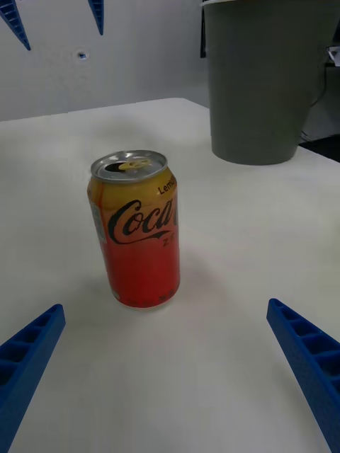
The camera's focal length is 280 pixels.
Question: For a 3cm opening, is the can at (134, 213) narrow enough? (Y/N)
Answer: N

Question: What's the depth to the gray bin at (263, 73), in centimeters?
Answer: 39cm or so.

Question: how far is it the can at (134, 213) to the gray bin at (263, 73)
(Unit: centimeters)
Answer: Approximately 34cm.

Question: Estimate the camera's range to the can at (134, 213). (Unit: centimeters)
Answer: Approximately 18cm.

